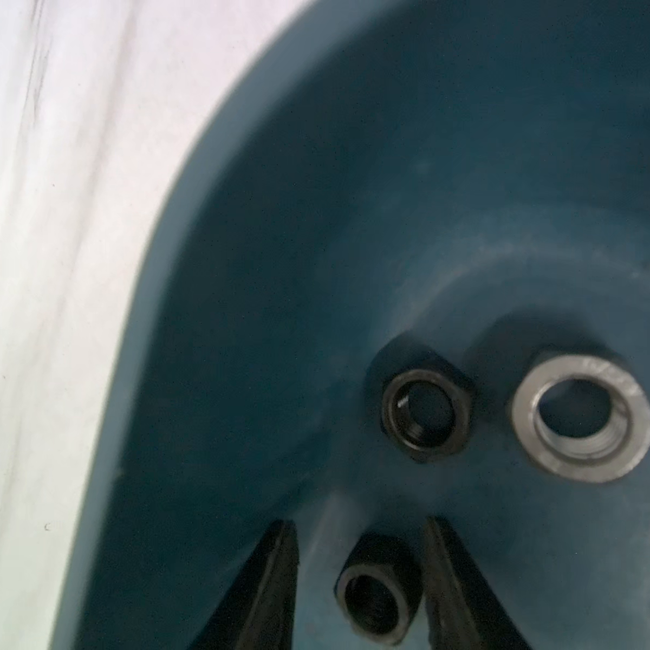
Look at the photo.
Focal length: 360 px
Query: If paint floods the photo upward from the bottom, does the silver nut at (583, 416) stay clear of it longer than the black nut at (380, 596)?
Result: yes
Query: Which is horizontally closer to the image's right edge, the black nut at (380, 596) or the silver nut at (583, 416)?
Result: the silver nut
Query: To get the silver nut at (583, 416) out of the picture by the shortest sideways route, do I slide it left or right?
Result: right
